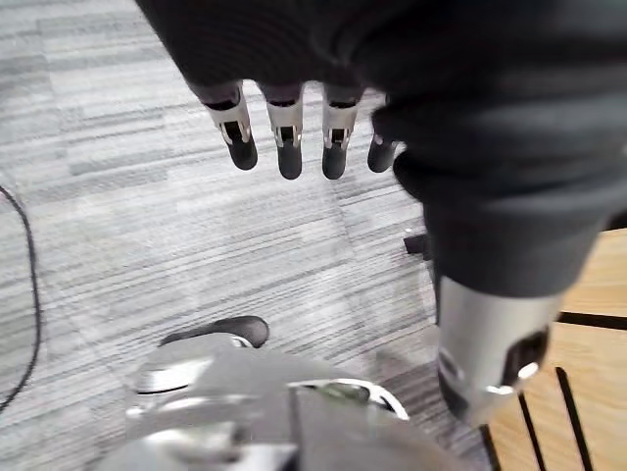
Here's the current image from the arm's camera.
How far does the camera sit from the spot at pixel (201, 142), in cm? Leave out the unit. 58.0
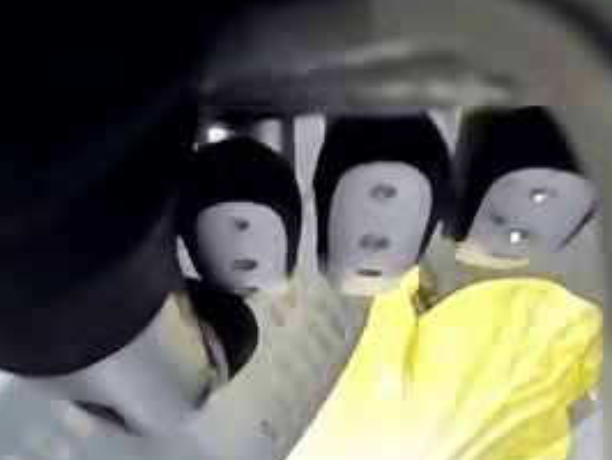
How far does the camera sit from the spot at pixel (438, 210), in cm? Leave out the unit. 10.3
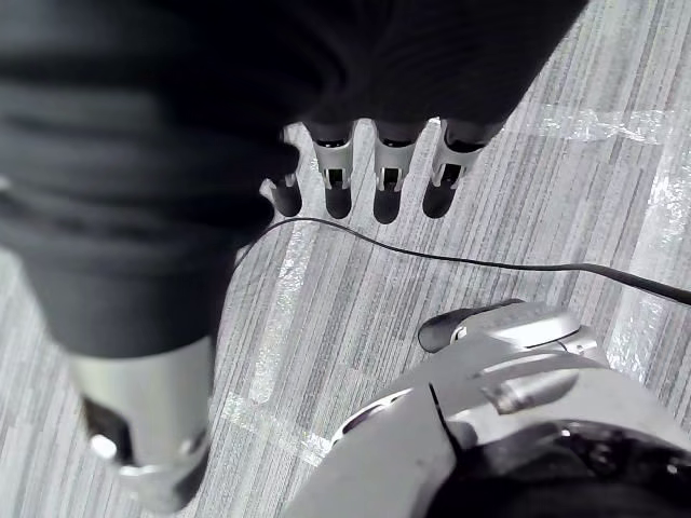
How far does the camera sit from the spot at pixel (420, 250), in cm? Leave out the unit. 60.0
